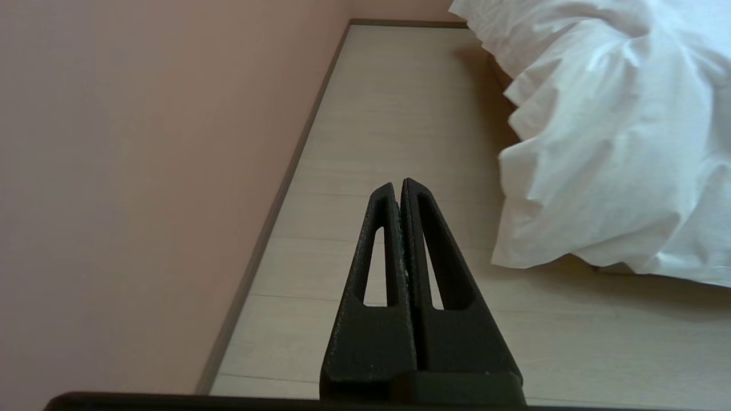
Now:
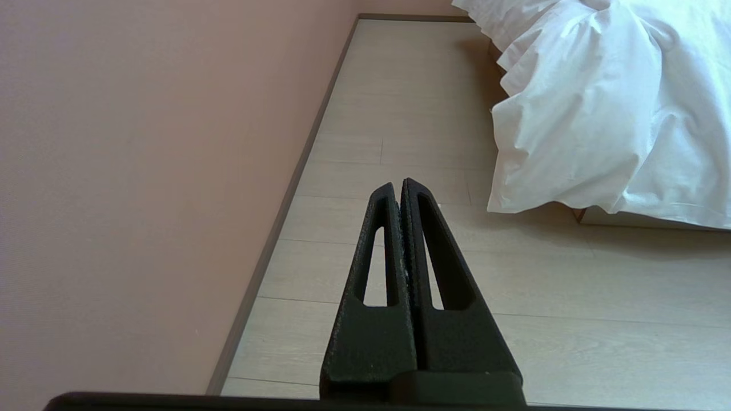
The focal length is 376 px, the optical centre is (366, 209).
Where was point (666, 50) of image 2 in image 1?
[720, 87]
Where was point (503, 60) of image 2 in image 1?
[512, 92]
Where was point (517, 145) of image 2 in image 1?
[530, 196]
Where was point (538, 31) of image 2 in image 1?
[556, 59]
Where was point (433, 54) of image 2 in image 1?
[429, 64]
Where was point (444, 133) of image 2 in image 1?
[441, 157]
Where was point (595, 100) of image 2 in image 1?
[629, 147]
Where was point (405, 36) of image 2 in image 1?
[399, 44]
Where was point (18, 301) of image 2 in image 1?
out of view
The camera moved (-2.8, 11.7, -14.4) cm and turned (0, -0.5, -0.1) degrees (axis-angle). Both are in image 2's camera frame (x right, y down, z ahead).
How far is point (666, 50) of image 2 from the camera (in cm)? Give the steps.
In image 1: (720, 87)
Lens distortion: small
Without the rotation = (720, 87) rotated by (0, 0.5, 0.1) degrees = (726, 87)
Parallax in x = 726 − 666 = 60 px
Pixels from centre = 726 − 366 = 360 px
Depth = (focal length × move right − pixels from centre × move ahead) ÷ parallax = (376 × (-2.8) − 360 × (-14.4)) ÷ 60 = (-1052.8 − (-5184)) ÷ 60 = 4131.2 ÷ 60 = 68.9 cm
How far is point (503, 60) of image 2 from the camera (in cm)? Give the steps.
In image 1: (512, 92)
Lens distortion: small
Without the rotation = (512, 92) rotated by (0, 0.5, 0.1) degrees = (516, 92)
Parallax in y = 92 − 60 = 32 px
Pixels from centre = 92 − 209 = -117 px
Depth = (focal length × move down − pixels from centre × move ahead) ÷ parallax = (376 × 11.7 − (-117) × (-14.4)) ÷ 32 = (4399.2 − 1684.8) ÷ 32 = 2714.4 ÷ 32 = 84.8 cm
